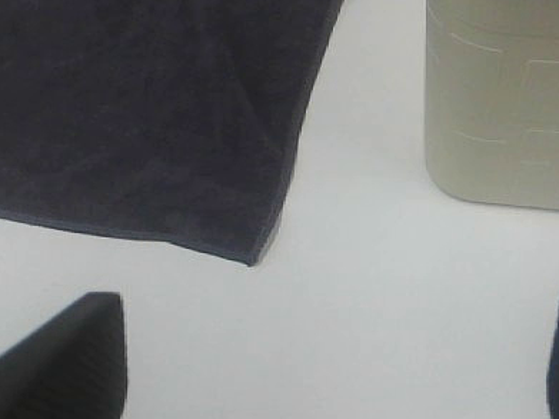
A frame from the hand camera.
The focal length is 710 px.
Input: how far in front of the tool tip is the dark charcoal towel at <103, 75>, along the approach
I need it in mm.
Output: approx. 399mm
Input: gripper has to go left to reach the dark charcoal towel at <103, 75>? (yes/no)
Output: yes
